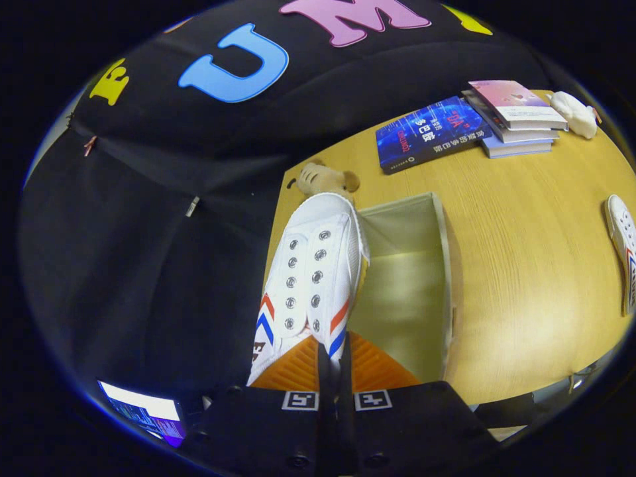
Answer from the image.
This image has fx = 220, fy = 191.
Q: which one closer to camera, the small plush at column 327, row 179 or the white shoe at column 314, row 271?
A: white shoe
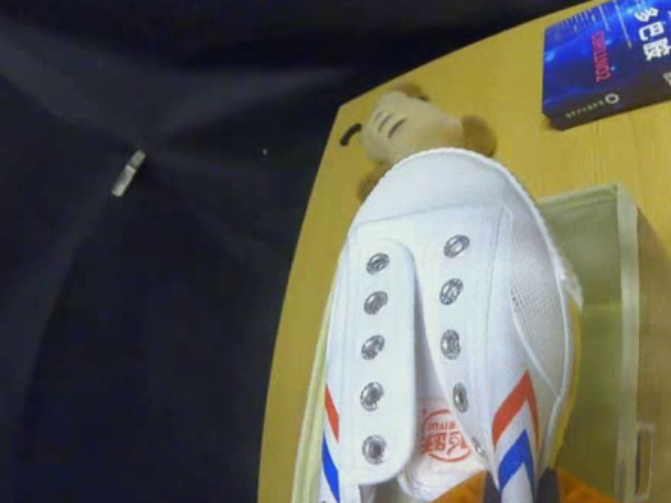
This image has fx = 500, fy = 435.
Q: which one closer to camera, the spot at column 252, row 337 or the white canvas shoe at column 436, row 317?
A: white canvas shoe at column 436, row 317
